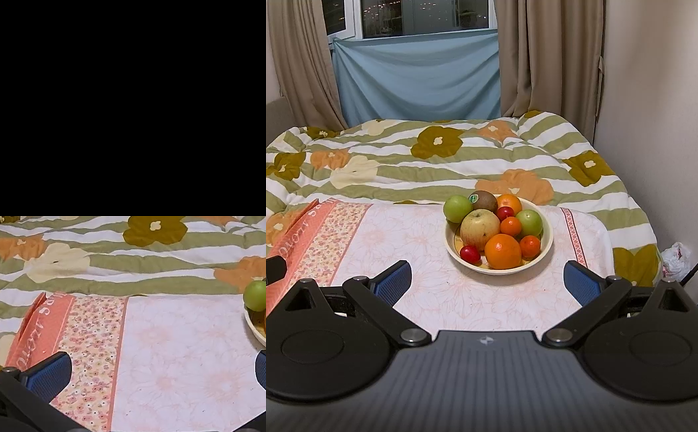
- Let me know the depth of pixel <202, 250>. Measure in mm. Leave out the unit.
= 973
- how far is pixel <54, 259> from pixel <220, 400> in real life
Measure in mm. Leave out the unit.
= 861
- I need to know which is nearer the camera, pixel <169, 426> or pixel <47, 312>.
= pixel <169, 426>
